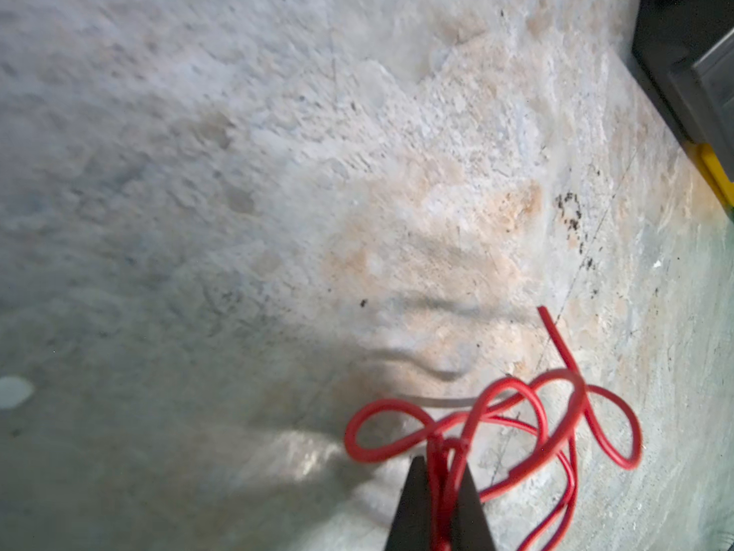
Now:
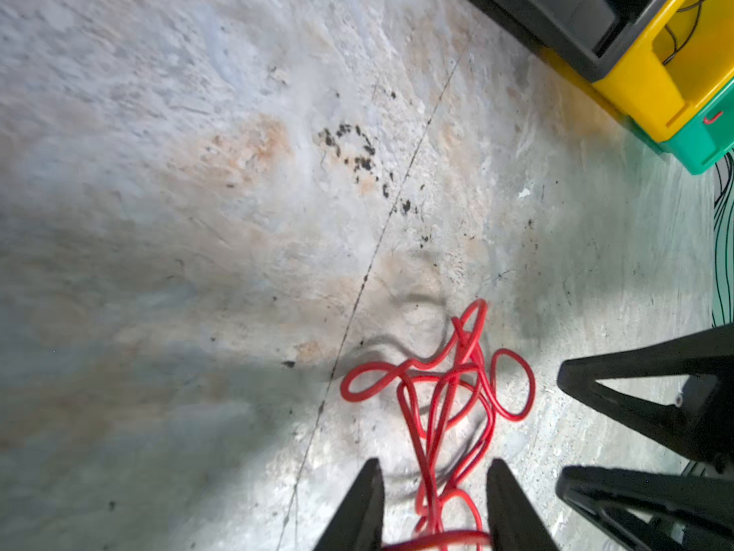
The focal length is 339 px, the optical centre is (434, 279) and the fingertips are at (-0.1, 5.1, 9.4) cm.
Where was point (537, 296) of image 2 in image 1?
[650, 357]
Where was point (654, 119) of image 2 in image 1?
out of view
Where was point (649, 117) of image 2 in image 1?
out of view
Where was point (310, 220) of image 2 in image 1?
[539, 264]
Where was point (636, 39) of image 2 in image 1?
out of view
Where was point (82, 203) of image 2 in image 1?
[443, 231]
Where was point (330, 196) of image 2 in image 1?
[552, 247]
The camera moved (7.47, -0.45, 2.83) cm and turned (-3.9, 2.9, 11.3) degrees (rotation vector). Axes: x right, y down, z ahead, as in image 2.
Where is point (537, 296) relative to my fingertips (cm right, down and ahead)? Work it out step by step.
In image 1: (650, 357)
Lens distortion: small
Corrected for the turn = (650, 357) rotated by (3.9, -2.9, -11.3) degrees = (633, 291)
Disparity in x = 633 - 537 = 96 px
Pixels from centre = 633 - 434 = 199 px
Depth = (focal length × move right - pixels from centre × move ahead) / disparity = (339 × 7.47 - 199 × 2.83) / 96 = (2532.33 - 563.17) / 96 = 1969.16 / 96 = 20.5 cm
Right of the camera = (x - centre x) × depth / focal length = (537 - 434) × 20.5 / 339 = 6.2 cm
Down from the camera = (y - centre y) × depth / focal length = (296 - 279) × 20.5 / 339 = 1.0 cm
From the fingertips = (right, down, depth) - fingertips = (6.2, 1.0, 20.5) - (-0.1, 5.1, 9.4) = (6.3, -4.1, 11.1) cm
Between the fingers? no
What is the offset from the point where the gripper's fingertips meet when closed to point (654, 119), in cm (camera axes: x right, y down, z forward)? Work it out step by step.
In image 1: out of view, so can't triangulate
Depth ≈ 24.2 cm
Right of the camera ≈ 15.8 cm
Down from the camera ≈ -10.7 cm
From the fingertips = (right, down, depth) - fingertips = (15.8, -10.7, 24.2) - (-0.1, 5.1, 9.4) = (15.9, -15.8, 14.8) cm
Between the fingers? no
